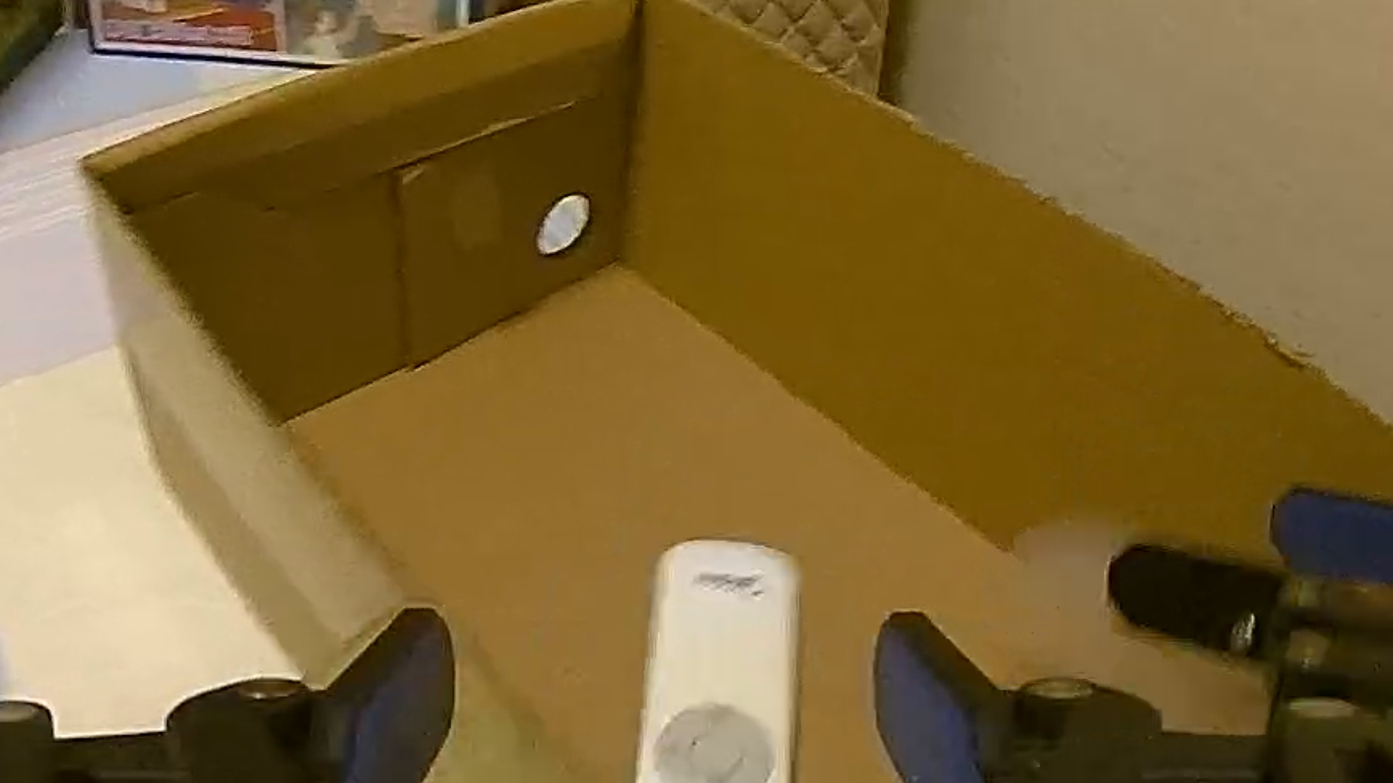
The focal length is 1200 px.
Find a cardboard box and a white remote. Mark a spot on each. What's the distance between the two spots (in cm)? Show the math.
Cardboard box: pixel (811, 332), depth ≈ 43.3 cm
White remote: pixel (721, 644), depth ≈ 34.6 cm
Offset in the image plane ≈ 9.9 cm
Depth offset = 43.3 - 34.6 = 8.7 cm
Straight-line distance = √(offset in the image plane² + depth offset²) = √(9.9² + 8.7²) = 13.2 cm
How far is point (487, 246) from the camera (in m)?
0.435
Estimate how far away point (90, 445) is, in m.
0.396
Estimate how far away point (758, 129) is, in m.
0.409
